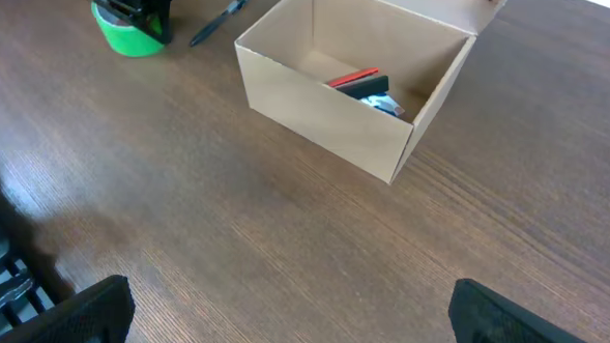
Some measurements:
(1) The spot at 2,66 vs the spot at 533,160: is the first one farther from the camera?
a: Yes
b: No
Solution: a
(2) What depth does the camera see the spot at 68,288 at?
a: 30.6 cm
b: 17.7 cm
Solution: a
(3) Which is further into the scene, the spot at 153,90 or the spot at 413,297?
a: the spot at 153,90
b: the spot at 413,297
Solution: a
